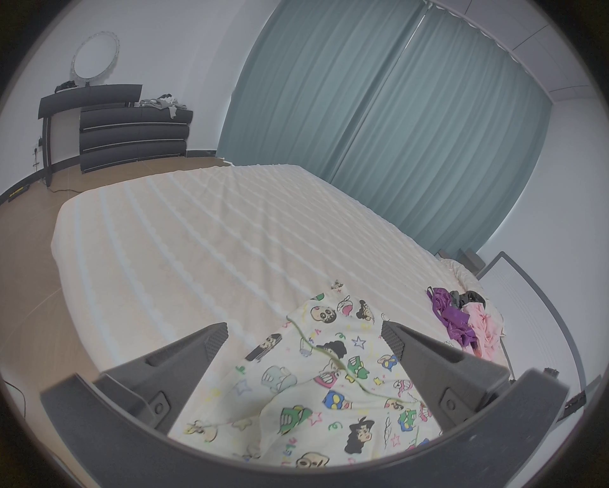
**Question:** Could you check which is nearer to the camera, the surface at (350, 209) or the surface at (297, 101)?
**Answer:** The surface at (350, 209).

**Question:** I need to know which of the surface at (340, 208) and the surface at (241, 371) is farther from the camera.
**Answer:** The surface at (340, 208).

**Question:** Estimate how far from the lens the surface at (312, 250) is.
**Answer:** ~18.1 in.

